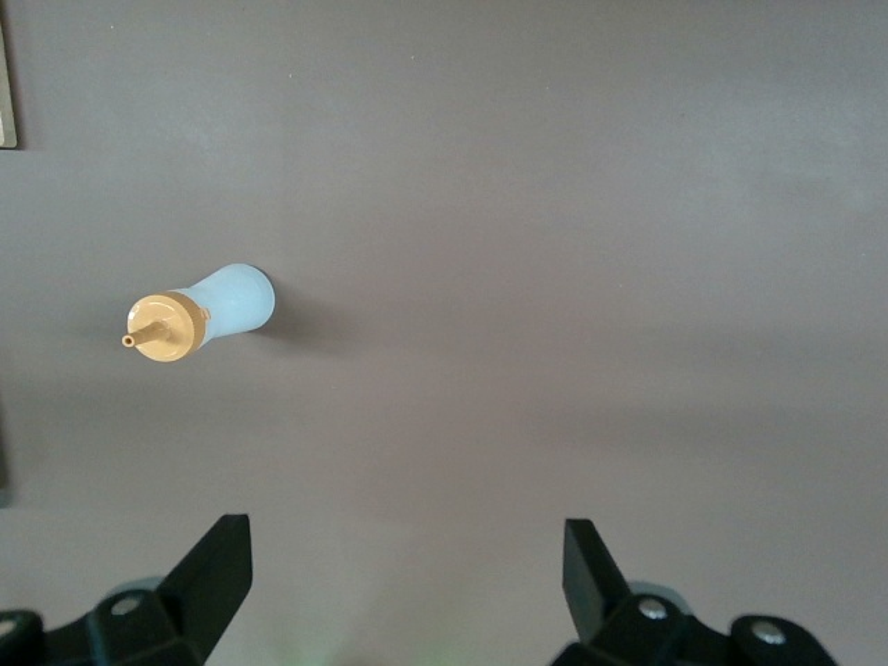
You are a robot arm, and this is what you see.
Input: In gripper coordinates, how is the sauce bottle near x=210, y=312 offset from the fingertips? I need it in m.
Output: 0.178 left; 0.046 up; 0.278 forward
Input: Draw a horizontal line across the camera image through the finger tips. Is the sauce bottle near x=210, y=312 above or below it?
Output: above
